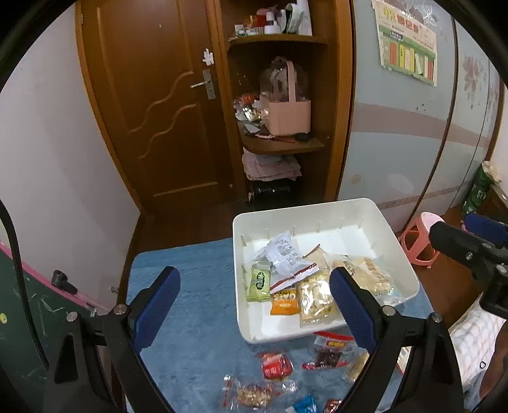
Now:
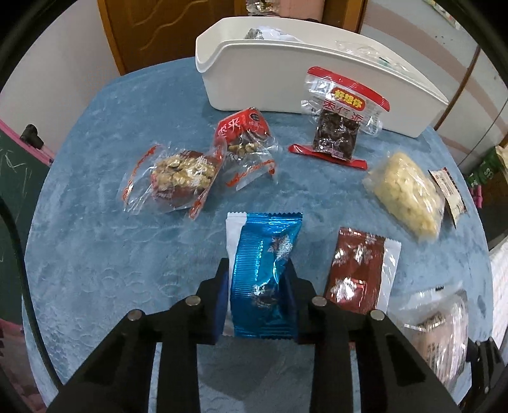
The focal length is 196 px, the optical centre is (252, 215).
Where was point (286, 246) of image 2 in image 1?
out of view
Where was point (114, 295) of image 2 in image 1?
out of view
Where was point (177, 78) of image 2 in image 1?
[210, 289]
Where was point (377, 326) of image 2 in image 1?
on the gripper
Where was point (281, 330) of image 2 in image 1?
out of view
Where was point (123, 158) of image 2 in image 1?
[204, 374]
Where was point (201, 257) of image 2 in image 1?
out of view
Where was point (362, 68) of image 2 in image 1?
hidden
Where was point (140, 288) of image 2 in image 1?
out of view
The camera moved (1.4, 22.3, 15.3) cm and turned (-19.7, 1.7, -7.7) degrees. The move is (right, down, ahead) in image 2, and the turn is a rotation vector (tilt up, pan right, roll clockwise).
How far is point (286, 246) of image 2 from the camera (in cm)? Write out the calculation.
Same point in image 1: out of view, so can't triangulate
Depth by eye ≈ 11.1 cm
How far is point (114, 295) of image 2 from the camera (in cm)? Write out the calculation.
Same point in image 1: out of view, so can't triangulate
Depth by eye ≈ 11.2 cm
